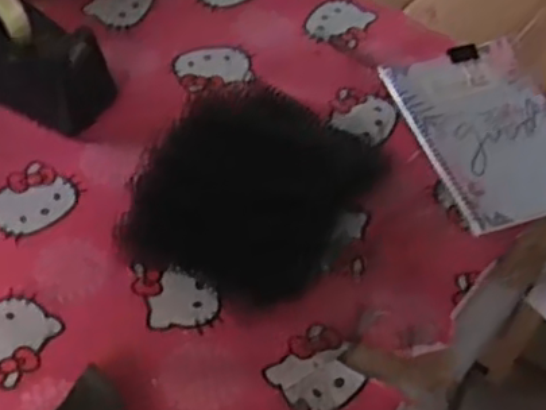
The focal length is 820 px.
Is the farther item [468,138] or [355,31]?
[355,31]

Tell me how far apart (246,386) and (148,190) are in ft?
0.65

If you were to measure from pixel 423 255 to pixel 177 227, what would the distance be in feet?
0.74

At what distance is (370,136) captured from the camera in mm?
823

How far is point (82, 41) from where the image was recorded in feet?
2.59

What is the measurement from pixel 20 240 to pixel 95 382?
176mm

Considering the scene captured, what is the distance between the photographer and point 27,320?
0.69 metres

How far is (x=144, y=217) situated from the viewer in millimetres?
730

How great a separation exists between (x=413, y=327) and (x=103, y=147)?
34.6 centimetres

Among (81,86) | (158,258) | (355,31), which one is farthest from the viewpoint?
(355,31)

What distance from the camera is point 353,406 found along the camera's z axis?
2.089 feet

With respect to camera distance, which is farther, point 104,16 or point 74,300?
point 104,16

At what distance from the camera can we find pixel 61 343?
26.73 inches

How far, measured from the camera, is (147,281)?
0.72 meters

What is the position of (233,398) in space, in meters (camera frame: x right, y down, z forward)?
(-0.031, 0.153, 0.642)

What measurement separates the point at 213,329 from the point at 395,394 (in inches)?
6.35

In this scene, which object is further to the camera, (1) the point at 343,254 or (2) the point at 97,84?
(2) the point at 97,84

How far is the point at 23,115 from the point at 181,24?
212mm

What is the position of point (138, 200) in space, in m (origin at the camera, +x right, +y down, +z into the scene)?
(-0.118, -0.003, 0.732)

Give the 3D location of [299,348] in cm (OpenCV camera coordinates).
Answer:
(2.2, 11.9, 67.6)

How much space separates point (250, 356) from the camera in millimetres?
667

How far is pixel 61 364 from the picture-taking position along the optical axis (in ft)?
2.18

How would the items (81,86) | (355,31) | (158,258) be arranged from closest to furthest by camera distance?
(158,258) → (81,86) → (355,31)
